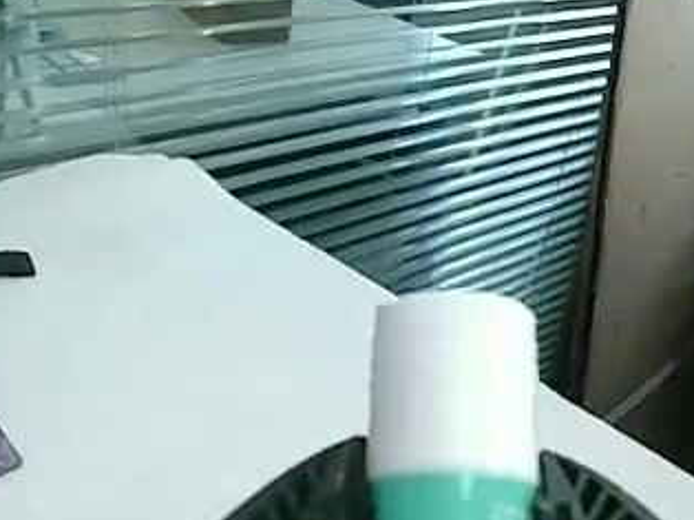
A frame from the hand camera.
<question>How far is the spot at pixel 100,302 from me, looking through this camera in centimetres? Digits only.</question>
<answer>60.0</answer>
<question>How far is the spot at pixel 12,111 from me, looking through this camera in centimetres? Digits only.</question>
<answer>73.4</answer>
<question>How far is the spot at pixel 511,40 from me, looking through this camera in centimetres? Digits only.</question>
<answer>103.1</answer>
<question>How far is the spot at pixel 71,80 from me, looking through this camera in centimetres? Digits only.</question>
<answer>75.3</answer>
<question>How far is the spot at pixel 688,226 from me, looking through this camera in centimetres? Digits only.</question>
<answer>123.0</answer>
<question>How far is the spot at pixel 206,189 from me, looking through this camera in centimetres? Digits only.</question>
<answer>73.5</answer>
